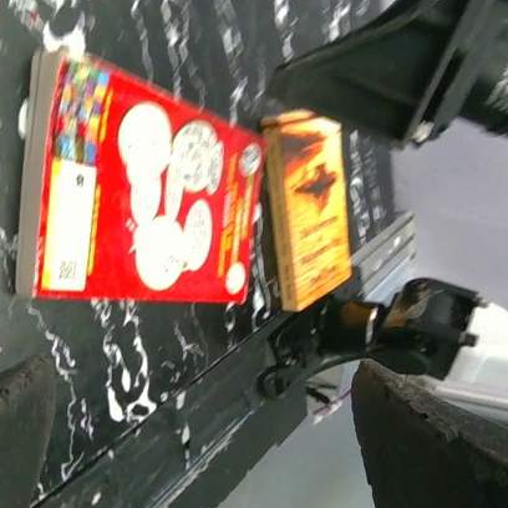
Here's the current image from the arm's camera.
Loading items starting from the right side of the image, is the orange book at pixel 301,133 loaded before or after the red book at pixel 140,183? Return JSON.
Answer:
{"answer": "before"}
If the picture were reflected across its vertical centre line, is the red book at pixel 140,183 then to the right or left of the orange book at pixel 301,133? Return JSON.
Answer:
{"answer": "right"}
Using a depth slice that isolates whichever of the orange book at pixel 301,133 and the red book at pixel 140,183 is nearer, would the slice exclude the red book at pixel 140,183? Return JSON.
Answer:
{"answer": "no"}
